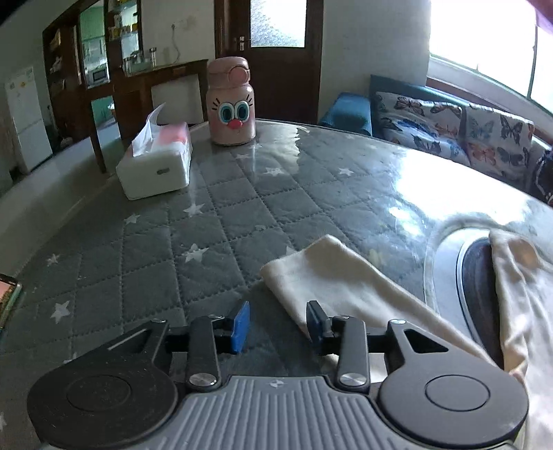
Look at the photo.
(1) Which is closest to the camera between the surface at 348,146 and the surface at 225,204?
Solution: the surface at 225,204
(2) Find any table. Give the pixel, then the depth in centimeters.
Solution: 242,208, 27.4 centimetres
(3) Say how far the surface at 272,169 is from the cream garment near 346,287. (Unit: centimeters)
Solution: 21.2 centimetres
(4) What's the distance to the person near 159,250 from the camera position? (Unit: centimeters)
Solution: not visible
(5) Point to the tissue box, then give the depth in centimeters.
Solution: 156,166, 26.7 centimetres
